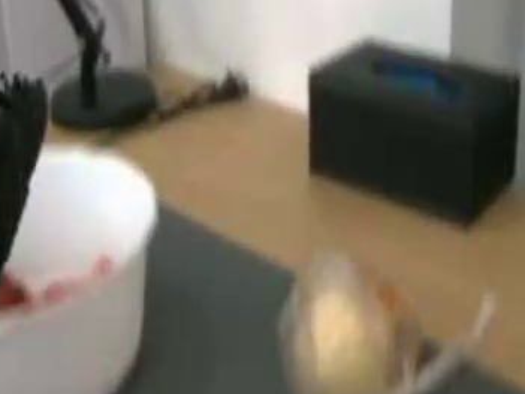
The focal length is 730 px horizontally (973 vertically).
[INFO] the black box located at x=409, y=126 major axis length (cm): 22.8
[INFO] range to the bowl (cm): 48.7
